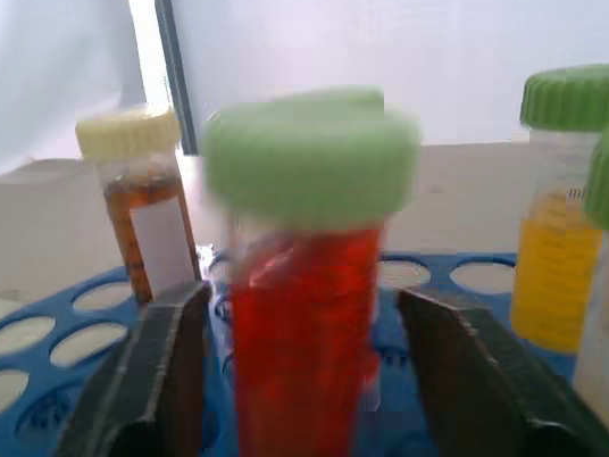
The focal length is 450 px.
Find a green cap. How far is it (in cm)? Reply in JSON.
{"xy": [582, 99], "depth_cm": 10.6}
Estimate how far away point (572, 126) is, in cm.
11.1
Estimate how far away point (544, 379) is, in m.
0.064
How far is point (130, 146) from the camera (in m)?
0.142
